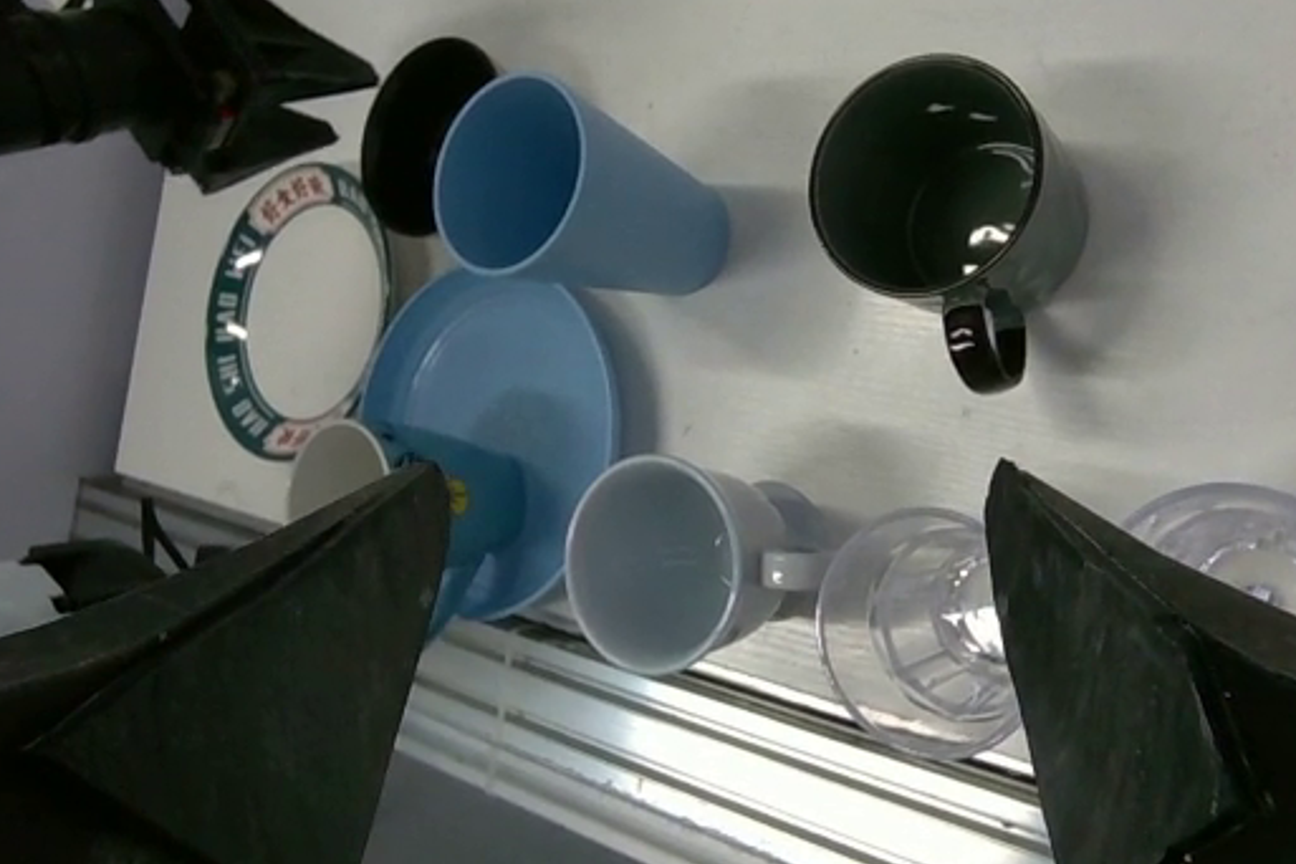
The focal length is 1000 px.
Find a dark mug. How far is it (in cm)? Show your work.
Pixel: (948, 203)
Endpoints: (844, 102), (1052, 290)
Apparent span = √((1052 − 844)² + (290 − 102)²) = 280 px
Real span ≈ 11.2 cm
Depth = focal length × real span ÷ apparent span = 1000 × 11.2 ÷ 280 = 40.0 cm
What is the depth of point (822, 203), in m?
0.384
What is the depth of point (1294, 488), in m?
0.364
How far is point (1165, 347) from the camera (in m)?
0.392
